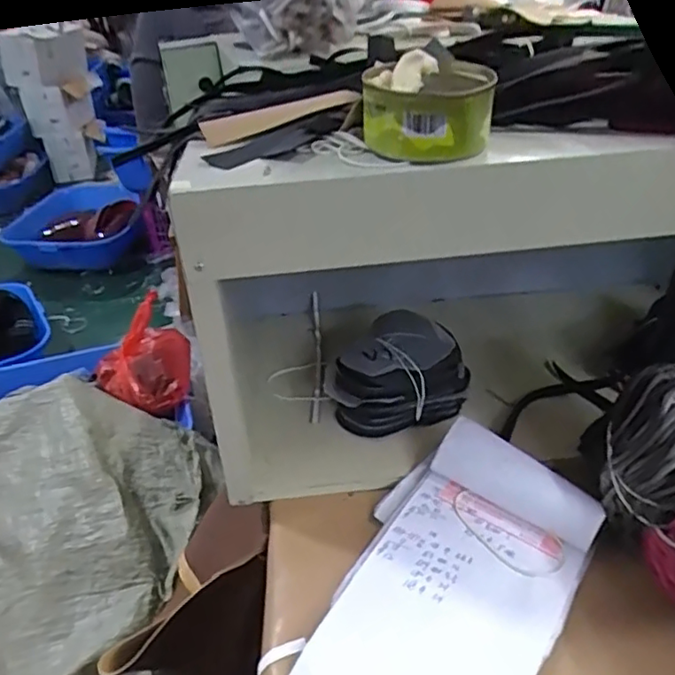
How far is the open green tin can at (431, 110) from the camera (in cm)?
38.1
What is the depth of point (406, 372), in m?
0.54
